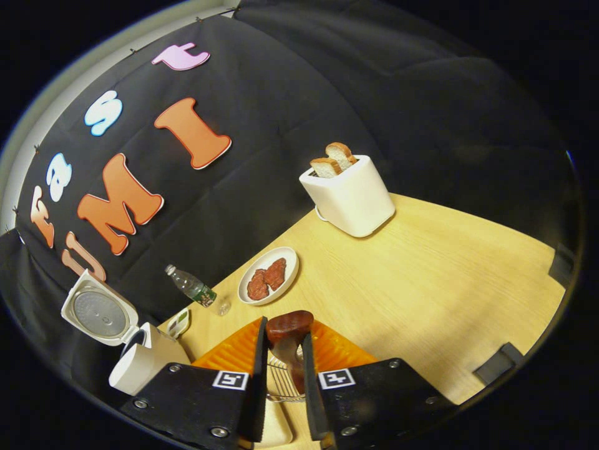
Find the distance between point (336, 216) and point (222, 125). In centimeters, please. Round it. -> 49 cm.
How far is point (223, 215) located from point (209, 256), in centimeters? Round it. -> 19 cm.
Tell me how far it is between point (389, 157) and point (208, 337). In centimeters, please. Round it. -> 94 cm.
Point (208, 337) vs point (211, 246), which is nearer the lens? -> Point (208, 337).
